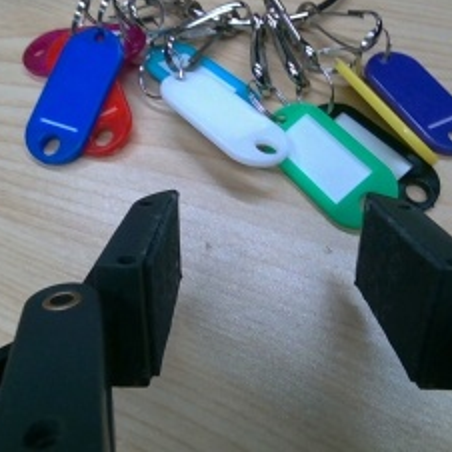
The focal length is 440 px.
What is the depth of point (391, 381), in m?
0.105
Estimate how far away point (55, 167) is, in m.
0.136
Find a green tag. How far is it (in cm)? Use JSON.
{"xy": [331, 167], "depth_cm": 12.8}
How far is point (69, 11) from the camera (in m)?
0.175
